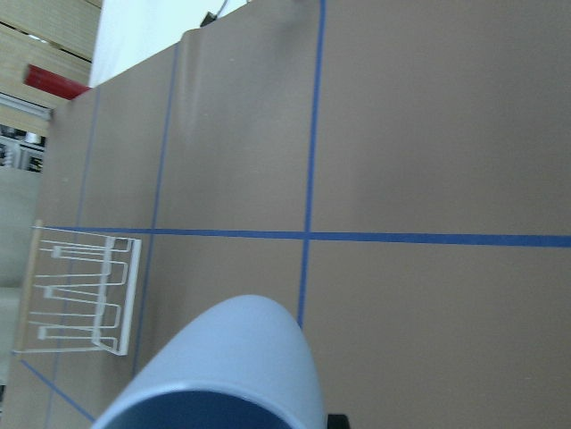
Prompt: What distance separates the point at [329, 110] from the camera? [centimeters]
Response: 55.8cm

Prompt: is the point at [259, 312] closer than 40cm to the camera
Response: yep

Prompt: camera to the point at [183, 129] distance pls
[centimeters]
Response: 84.2cm

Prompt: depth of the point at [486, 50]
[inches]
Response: 16.4in

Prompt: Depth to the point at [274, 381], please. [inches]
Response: 4.7in

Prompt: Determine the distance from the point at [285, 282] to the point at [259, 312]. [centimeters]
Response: 40.8cm

